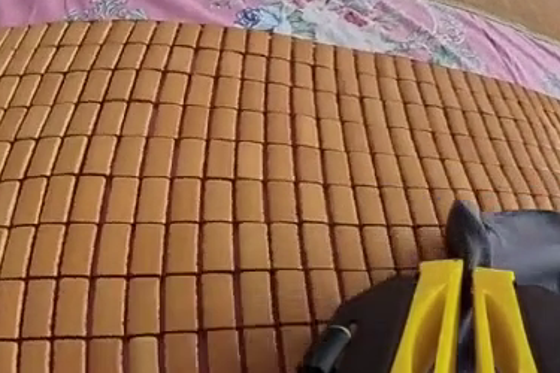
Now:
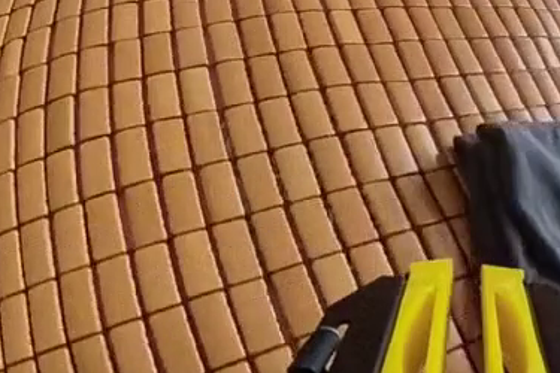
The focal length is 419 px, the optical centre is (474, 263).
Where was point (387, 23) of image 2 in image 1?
hidden
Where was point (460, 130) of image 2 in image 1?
out of view
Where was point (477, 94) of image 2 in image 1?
out of view
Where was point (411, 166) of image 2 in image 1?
out of view
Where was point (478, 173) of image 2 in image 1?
out of view
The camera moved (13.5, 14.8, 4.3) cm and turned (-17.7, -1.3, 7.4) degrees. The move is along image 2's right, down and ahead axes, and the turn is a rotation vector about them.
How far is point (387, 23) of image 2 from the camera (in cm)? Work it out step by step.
Same point in image 1: hidden, so can't triangulate
Estimated depth ≈ 27.4 cm
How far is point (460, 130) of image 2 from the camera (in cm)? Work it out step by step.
Same point in image 1: out of view, so can't triangulate
Estimated depth ≈ 27.3 cm
